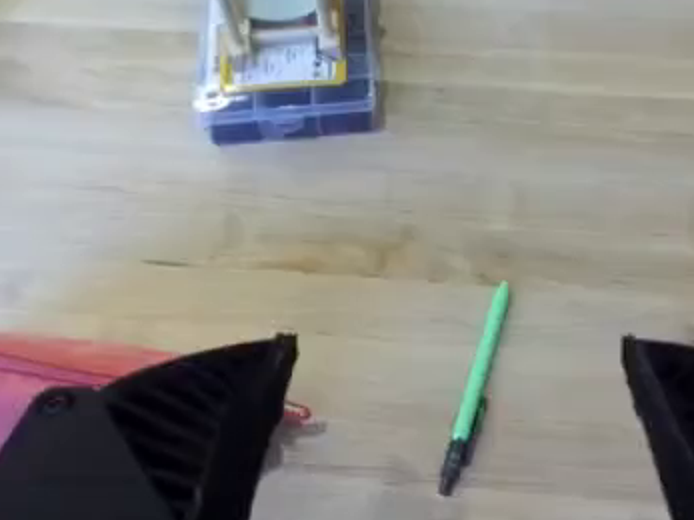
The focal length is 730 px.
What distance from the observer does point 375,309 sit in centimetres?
49.3

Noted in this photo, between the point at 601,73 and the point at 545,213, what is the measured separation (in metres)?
0.149

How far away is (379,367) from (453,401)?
0.174 ft

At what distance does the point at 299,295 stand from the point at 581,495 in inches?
8.86

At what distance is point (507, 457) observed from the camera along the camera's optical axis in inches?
16.83

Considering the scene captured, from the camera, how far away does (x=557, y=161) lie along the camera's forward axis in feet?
1.766

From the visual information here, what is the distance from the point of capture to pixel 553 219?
51.2 centimetres

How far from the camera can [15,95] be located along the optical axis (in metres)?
0.646

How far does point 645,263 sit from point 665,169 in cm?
8.7

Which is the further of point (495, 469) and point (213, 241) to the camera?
point (213, 241)

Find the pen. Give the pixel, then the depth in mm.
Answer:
(475, 387), 445 mm

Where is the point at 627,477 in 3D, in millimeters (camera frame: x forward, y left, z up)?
(410, -165, -128)

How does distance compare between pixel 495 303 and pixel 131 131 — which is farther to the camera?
pixel 131 131

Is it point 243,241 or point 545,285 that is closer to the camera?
point 545,285

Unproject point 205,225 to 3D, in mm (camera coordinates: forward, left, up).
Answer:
(550, 100, 25)

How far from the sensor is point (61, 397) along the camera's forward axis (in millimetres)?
150

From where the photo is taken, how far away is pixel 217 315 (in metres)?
0.509

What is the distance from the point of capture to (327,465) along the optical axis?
0.443m
